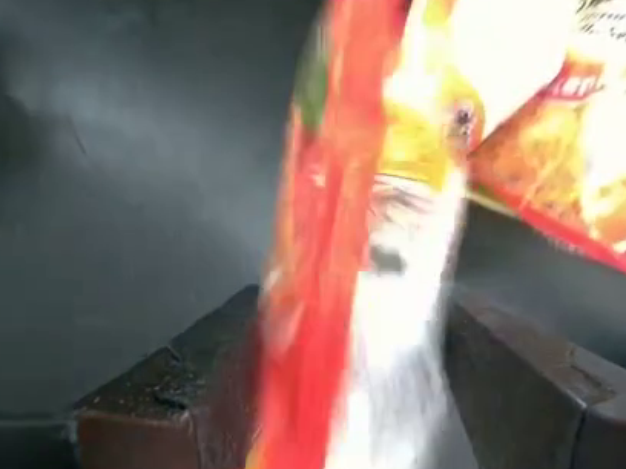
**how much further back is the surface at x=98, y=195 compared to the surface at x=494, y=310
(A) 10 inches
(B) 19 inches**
(A)

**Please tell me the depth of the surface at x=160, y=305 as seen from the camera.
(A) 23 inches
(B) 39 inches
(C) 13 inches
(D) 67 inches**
(C)

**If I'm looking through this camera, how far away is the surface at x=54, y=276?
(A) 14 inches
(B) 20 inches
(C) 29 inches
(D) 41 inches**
(A)

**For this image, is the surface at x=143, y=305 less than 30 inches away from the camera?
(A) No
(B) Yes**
(B)

